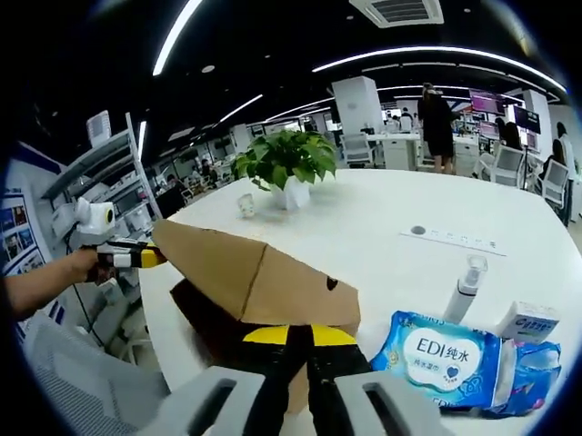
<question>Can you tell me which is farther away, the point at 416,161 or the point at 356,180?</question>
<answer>the point at 416,161</answer>
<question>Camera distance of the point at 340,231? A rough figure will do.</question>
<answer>508 mm</answer>
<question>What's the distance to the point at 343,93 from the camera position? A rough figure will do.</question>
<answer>4299 mm</answer>
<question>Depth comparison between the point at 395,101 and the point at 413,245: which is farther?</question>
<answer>the point at 395,101</answer>
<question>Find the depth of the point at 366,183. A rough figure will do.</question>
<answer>808 mm</answer>
